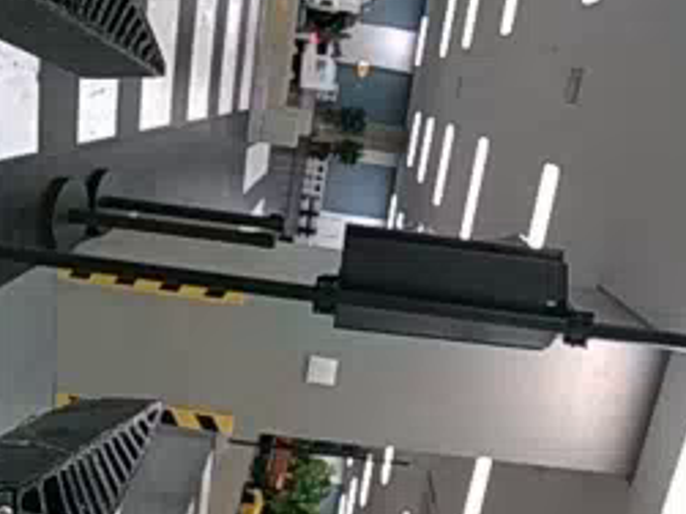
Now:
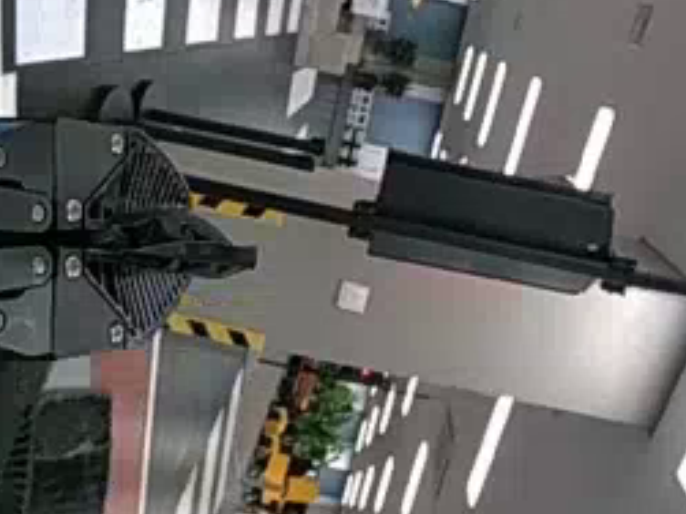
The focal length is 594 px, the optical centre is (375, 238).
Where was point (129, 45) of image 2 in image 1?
[83, 136]
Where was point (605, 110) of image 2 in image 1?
[550, 167]
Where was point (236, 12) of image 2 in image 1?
[188, 96]
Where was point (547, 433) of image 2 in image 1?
[529, 491]
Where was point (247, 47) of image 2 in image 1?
[200, 128]
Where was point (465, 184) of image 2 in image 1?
[424, 251]
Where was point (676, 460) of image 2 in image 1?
[658, 506]
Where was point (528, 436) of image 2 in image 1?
[510, 496]
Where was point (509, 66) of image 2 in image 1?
[457, 129]
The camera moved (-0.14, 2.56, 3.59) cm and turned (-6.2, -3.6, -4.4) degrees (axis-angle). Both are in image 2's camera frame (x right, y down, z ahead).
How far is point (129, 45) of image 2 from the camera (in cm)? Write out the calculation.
Match in image 1: (83, 136)
Lens distortion: small
Without the rotation = (83, 136) rotated by (6.2, 3.6, 4.4) degrees = (132, 51)
Shift in y = 51 − 45 = 6 px, too small to triangulate
Estimated depth ≈ 252.3 cm
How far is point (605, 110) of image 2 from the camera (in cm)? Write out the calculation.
Match in image 1: (550, 167)
Lens distortion: small
Without the rotation = (550, 167) rotated by (6.2, 3.6, 4.4) degrees = (603, 114)
Shift in y = 114 − 110 = 4 px, too small to triangulate
Estimated depth ≈ 432.2 cm
